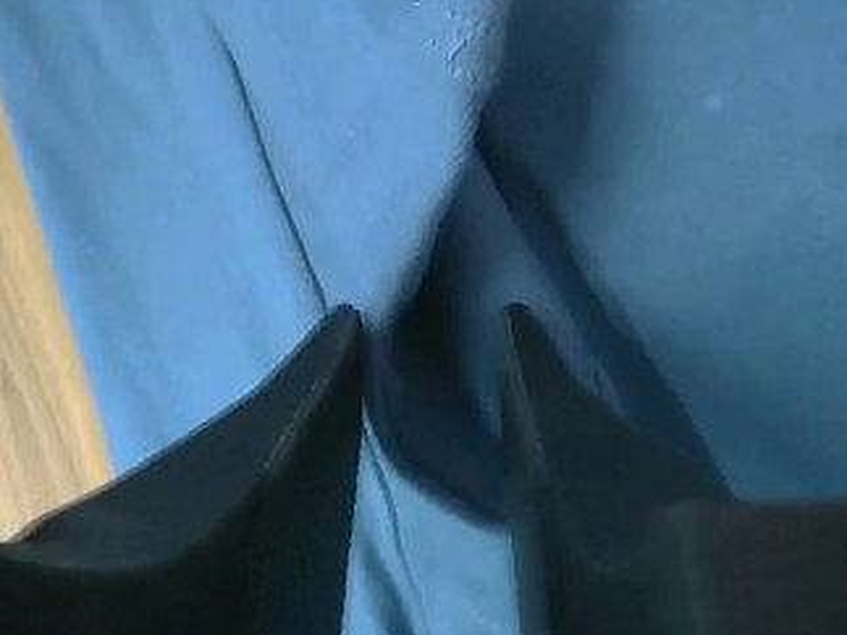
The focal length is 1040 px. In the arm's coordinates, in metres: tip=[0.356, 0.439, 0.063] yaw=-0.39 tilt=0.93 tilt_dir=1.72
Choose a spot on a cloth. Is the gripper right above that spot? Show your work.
Cloth: at (803, 127)
Where the gripper would land: (522, 296)
Offset right in the image ~ 0.045 m
Offset up in the image ~ 0.028 m
Image right, in the arm's axes = (cos(yaw), sin(yaw)) = (cos(-0.39), sin(-0.39)) = (0.925, -0.380)
Image up, in the arm's axes = (-sin(yaw), cos(yaw)) = (0.380, 0.925)
Move = offset right * image right + offset up * image up = 0.045 * (0.925, -0.380) + 0.028 * (0.380, 0.925) = (0.052, 0.009) m
New position = tip + move = (0.356, 0.439) + (0.052, 0.009) = (0.408, 0.448) m
Length of the move = sqrt(0.052**2 + 0.009**2) = 0.053 m
Lined up (within 0.02 m)? 0.053 >= 0.02, so no
